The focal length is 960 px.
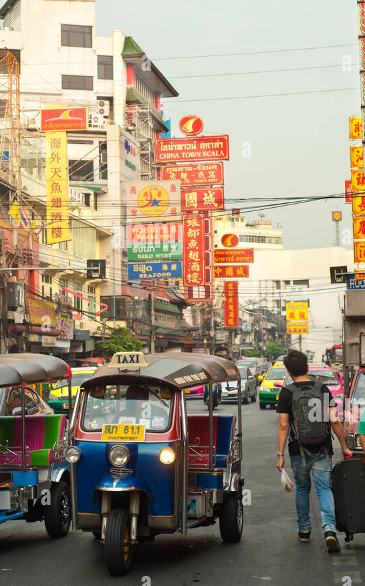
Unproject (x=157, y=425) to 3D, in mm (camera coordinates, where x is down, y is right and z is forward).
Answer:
(1326, -251, 9636)

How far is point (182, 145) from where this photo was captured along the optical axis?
6160 cm

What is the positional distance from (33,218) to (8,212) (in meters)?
5.49

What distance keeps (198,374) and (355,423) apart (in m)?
4.54

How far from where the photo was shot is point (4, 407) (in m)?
12.1

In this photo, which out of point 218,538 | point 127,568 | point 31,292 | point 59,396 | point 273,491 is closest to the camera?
point 127,568

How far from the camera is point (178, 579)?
9.00 m

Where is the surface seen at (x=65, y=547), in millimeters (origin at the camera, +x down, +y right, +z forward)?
(2866, -1322, 10871)

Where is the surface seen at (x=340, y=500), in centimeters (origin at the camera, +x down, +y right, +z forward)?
(203, 155, 955)

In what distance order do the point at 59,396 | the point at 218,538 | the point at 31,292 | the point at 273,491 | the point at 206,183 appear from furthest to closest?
the point at 206,183
the point at 31,292
the point at 59,396
the point at 273,491
the point at 218,538

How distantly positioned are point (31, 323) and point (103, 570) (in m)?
42.7

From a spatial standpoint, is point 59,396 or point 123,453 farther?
point 59,396

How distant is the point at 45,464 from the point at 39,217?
1912 inches

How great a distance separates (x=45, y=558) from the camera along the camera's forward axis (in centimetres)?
1023

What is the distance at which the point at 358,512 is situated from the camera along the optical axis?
9.51 meters

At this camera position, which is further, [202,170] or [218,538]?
[202,170]

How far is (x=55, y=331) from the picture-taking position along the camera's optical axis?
55.7m

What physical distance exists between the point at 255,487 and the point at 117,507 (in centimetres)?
656

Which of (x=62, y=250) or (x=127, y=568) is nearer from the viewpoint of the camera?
(x=127, y=568)

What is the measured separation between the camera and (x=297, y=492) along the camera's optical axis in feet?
33.5

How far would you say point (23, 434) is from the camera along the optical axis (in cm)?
1108

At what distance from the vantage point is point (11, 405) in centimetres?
1227

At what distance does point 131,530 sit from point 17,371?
2.91m
